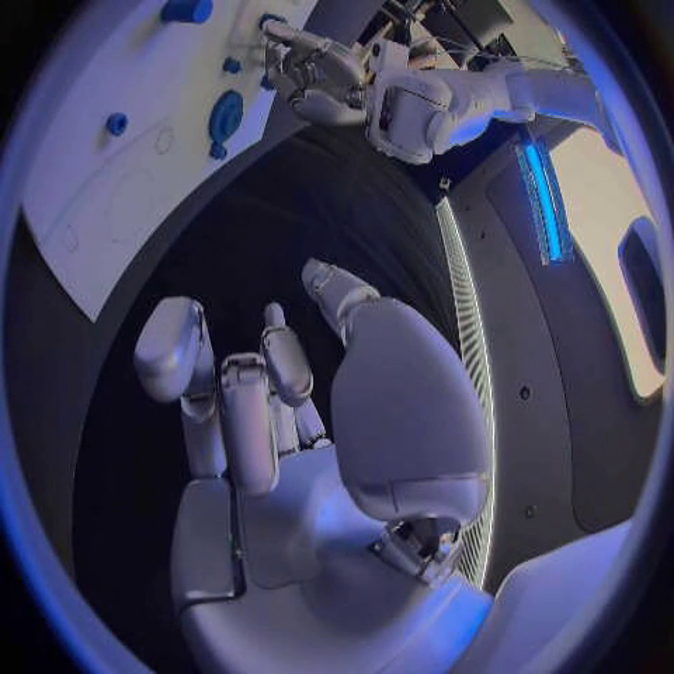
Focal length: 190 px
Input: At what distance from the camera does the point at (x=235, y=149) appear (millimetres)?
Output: 237 mm
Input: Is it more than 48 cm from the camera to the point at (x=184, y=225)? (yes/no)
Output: no
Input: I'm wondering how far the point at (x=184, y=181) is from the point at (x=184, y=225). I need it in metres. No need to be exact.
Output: 0.08 m
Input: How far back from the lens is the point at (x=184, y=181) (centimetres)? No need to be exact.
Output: 17 cm
